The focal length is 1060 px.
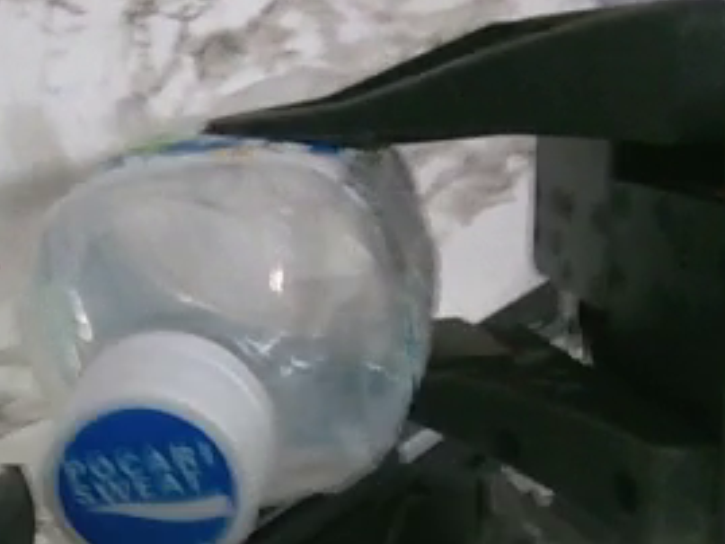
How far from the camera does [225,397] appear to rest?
5.48 inches

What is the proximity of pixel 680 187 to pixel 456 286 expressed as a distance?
339mm

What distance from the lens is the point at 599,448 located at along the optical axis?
0.615 feet

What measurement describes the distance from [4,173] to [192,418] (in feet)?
0.756

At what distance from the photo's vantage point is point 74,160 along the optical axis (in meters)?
0.357

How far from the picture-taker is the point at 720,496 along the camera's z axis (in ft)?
0.591

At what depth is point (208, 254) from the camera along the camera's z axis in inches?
6.49

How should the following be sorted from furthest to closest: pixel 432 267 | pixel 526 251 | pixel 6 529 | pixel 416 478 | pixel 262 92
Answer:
pixel 526 251
pixel 416 478
pixel 262 92
pixel 432 267
pixel 6 529

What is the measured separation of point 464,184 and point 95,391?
0.409 m

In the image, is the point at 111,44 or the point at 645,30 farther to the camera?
the point at 111,44

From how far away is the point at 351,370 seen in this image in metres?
0.180

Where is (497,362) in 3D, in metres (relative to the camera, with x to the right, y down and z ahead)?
(0.027, 0.019, 0.219)

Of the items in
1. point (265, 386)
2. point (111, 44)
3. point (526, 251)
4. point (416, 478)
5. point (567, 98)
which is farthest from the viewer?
point (526, 251)

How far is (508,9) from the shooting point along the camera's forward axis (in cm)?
55.8

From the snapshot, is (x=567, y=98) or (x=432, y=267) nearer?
(x=567, y=98)

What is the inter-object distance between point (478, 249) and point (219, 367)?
15.99 inches

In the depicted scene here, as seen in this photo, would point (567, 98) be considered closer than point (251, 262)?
No

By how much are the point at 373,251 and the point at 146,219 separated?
40mm

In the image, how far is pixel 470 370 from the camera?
0.710 feet

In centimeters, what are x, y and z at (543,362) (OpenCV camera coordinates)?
(3.7, 1.9, 21.8)

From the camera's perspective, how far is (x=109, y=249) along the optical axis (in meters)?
0.169

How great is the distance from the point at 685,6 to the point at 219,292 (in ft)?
0.278

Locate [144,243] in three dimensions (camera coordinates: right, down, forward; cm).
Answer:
(-3.5, -0.4, 16.7)
